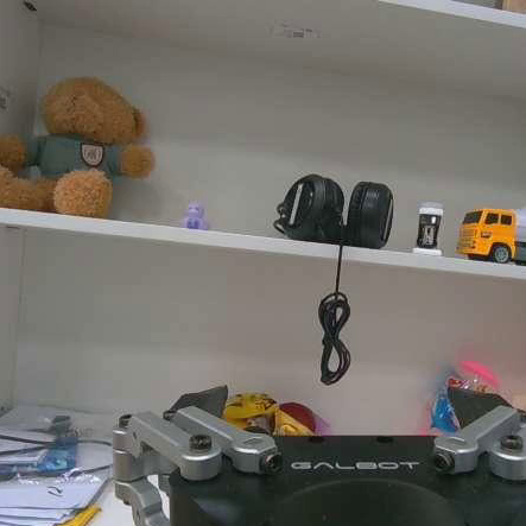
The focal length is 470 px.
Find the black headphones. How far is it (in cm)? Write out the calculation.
Location: (310, 210)
Edges: (280, 204), (392, 218)
Size in the image = sqrt((392 - 280)**2 + (218 - 204)**2) = 113 px
Physical size ~ 16.4 cm
Distance = focal length * physical size / size in the image = 470 * 16.4 / 113 = 68.2 cm
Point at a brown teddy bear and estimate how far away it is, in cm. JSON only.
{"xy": [88, 149], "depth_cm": 70.8}
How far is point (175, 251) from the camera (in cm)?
81.6
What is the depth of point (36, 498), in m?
0.537
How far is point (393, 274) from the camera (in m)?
0.867
